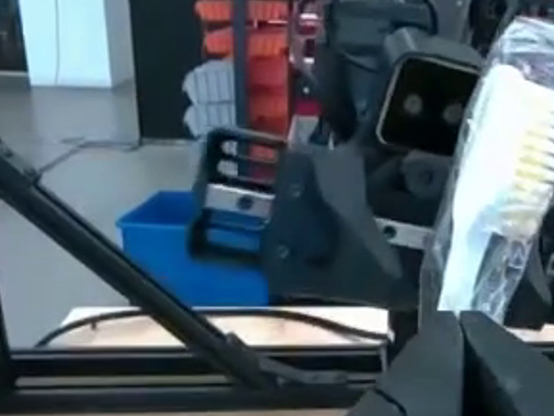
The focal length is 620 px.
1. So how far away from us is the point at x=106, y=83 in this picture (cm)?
506.7 cm
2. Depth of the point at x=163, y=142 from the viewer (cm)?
445.0 cm
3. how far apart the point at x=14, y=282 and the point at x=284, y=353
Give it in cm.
233.7 cm
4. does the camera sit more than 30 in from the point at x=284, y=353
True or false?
false
